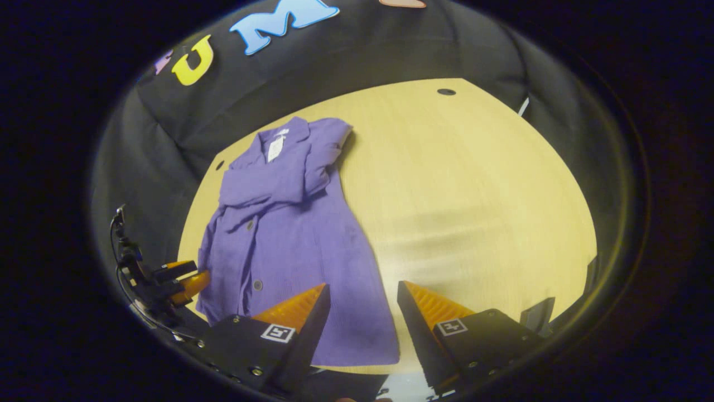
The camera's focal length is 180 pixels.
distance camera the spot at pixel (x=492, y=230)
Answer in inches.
about 6.9 inches

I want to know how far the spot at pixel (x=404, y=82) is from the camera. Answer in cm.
about 46.9 centimetres

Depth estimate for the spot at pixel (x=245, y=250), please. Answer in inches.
about 10.0 inches

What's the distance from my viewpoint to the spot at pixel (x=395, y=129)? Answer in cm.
about 33.0 centimetres

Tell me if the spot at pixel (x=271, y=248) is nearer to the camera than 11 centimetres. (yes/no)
no

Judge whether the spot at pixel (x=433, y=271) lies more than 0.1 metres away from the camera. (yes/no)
yes

